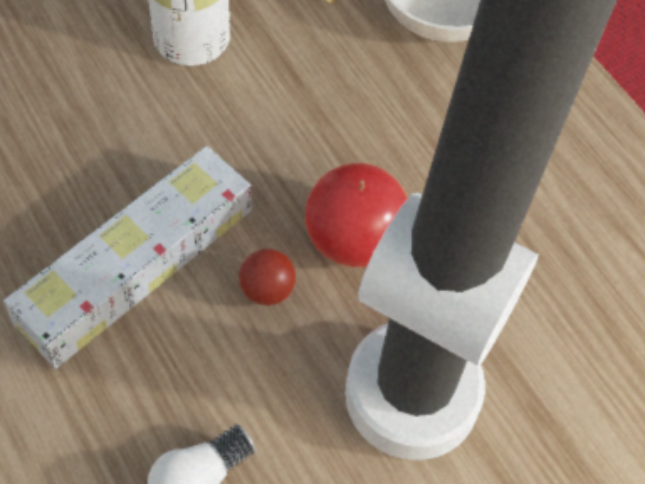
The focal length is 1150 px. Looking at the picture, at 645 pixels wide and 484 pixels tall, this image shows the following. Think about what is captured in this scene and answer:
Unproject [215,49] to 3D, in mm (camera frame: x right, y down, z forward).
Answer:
(-91, -164, 971)

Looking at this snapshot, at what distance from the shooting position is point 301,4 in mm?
1023

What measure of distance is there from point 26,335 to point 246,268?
0.555 feet

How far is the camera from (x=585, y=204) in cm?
93.2

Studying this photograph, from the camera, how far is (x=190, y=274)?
2.892ft

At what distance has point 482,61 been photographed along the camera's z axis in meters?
0.518

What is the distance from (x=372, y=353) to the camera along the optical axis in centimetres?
81.8

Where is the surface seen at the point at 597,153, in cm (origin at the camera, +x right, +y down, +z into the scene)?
(22.9, -7.4, 95.7)

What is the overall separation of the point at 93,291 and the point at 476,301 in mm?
312

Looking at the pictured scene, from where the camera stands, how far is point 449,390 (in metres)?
0.772

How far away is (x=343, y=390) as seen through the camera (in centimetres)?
84.0

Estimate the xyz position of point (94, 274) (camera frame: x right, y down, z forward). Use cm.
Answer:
(-16.6, 2.4, 83.2)

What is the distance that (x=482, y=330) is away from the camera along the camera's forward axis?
0.642m

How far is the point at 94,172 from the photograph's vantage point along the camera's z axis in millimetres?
924

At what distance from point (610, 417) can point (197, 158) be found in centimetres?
36.5
